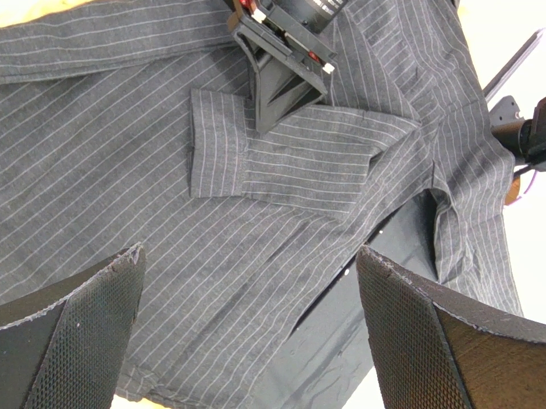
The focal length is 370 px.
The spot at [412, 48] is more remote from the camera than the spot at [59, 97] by 20cm.
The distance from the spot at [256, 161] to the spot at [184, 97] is 10cm.
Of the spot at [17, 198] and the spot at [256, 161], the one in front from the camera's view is the spot at [17, 198].
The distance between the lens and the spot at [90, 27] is 33cm.
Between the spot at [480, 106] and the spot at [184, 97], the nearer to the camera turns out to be the spot at [184, 97].
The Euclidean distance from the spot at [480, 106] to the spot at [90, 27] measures 52cm.
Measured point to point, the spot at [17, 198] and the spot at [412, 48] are 51cm apart.
